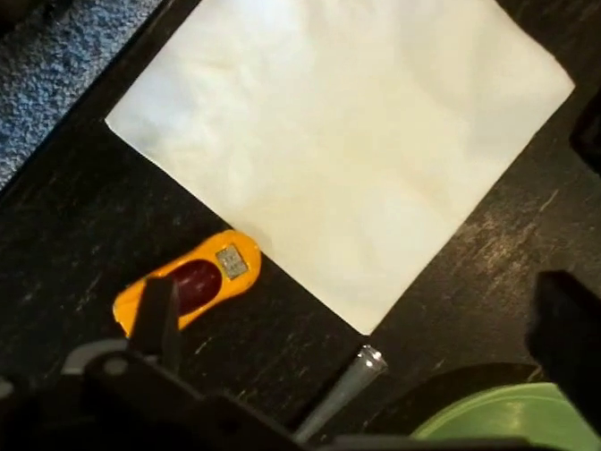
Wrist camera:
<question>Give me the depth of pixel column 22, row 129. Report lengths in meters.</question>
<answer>0.69 m.</answer>
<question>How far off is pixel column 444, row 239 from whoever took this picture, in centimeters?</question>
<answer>34 cm.</answer>
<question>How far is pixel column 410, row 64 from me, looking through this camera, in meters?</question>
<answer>0.32 m.</answer>
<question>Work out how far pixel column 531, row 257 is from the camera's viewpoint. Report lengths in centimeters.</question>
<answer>35 cm.</answer>
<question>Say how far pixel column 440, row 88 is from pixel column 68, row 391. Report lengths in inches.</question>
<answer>10 in.</answer>
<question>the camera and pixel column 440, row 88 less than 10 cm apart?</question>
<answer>No.</answer>
